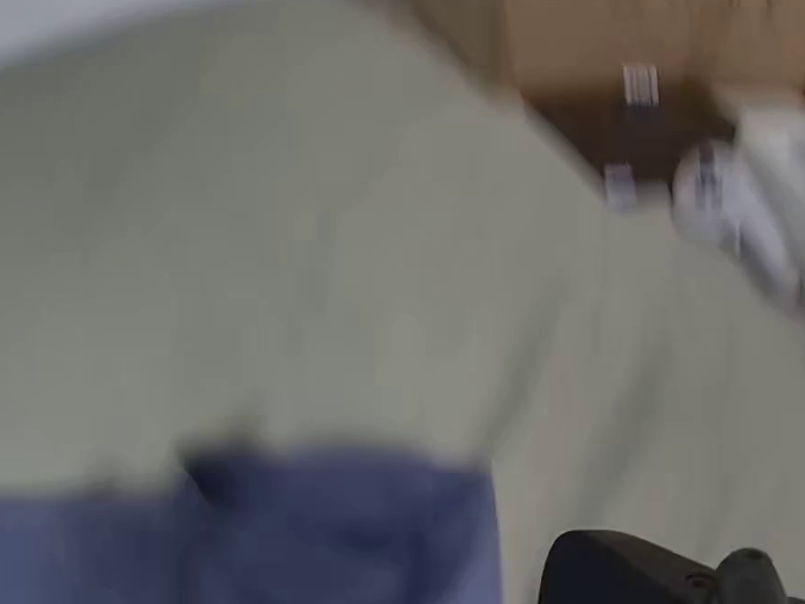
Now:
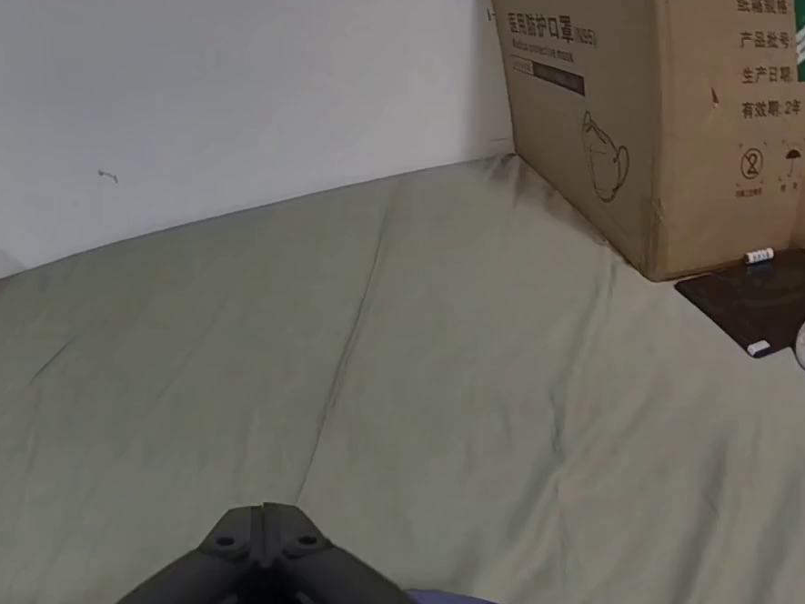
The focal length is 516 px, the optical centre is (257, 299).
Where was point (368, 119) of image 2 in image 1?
out of view
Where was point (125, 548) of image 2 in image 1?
out of view
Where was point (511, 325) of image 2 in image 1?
[298, 127]
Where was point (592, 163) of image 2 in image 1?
out of view
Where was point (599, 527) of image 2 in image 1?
[344, 382]
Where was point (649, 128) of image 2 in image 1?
out of view
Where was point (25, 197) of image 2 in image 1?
out of view
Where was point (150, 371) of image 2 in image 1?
out of view
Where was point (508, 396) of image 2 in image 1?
[266, 208]
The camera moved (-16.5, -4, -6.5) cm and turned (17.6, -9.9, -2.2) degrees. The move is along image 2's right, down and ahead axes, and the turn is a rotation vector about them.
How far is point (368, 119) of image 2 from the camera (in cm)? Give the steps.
Same point in image 1: out of view, so can't triangulate
Depth ≈ 105.2 cm
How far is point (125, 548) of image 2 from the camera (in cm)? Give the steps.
Same point in image 1: out of view, so can't triangulate
Depth ≈ 43.0 cm
